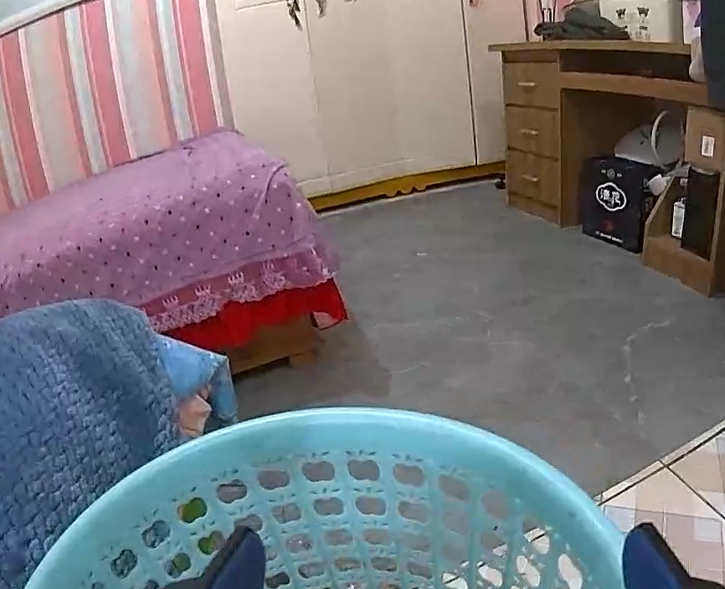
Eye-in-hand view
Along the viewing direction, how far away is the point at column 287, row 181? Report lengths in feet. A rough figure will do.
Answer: 3 feet
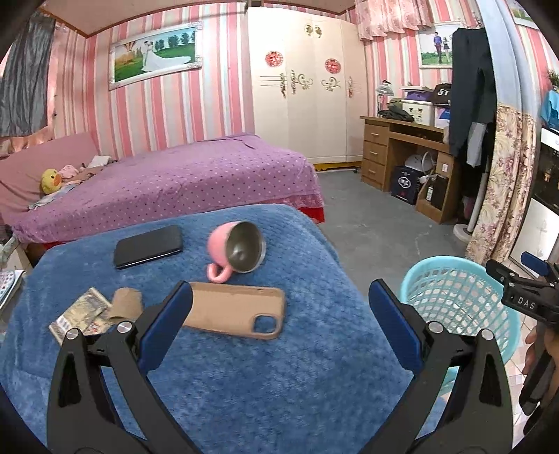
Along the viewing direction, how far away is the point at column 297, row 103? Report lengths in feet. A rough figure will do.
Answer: 7 feet
